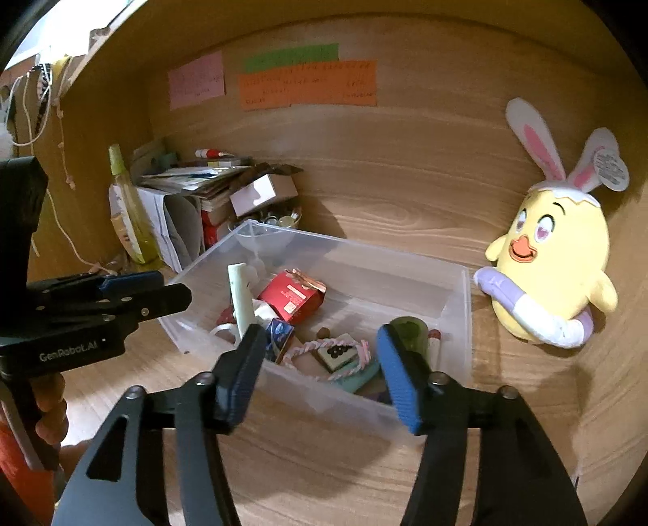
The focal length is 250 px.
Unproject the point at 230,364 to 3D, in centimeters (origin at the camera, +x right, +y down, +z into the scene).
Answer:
(-3.2, 3.5, 8.3)

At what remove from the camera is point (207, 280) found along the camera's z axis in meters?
0.248

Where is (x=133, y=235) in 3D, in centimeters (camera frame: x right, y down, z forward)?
(-29.3, -5.3, 31.2)

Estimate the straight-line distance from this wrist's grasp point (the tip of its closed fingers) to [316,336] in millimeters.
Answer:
118

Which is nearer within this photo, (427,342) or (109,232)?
(427,342)

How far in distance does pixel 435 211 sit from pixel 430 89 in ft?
0.552

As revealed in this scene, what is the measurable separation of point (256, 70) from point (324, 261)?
30.4 cm

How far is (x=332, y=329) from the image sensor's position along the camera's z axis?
26.1 centimetres

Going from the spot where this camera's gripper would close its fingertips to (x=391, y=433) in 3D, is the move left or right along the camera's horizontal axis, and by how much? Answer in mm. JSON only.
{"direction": "right", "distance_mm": 51}

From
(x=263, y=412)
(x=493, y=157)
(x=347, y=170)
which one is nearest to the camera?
(x=263, y=412)

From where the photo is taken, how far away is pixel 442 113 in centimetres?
23.6

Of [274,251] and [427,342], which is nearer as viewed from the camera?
[427,342]

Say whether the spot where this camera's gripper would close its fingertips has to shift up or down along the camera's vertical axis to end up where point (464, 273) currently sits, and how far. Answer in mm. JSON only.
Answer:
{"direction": "up", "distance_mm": 32}

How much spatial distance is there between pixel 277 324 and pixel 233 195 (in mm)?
205

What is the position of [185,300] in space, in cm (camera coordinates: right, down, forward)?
(-9.0, 2.1, 15.0)

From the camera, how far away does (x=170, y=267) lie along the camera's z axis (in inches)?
14.10

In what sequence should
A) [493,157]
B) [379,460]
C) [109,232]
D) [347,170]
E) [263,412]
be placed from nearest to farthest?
[379,460] < [263,412] < [493,157] < [347,170] < [109,232]

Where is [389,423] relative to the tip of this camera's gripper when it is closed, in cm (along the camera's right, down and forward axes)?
(4.4, 6.4, 0.6)

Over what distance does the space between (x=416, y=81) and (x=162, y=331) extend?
0.438m

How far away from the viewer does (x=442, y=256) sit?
0.345m

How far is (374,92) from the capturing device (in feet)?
0.827

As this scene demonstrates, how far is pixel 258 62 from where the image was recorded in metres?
0.268

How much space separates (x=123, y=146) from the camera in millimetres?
349

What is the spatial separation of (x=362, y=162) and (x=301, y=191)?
0.107 metres

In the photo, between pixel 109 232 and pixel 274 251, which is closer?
pixel 274 251

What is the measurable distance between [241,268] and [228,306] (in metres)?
0.110

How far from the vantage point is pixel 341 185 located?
0.348 metres
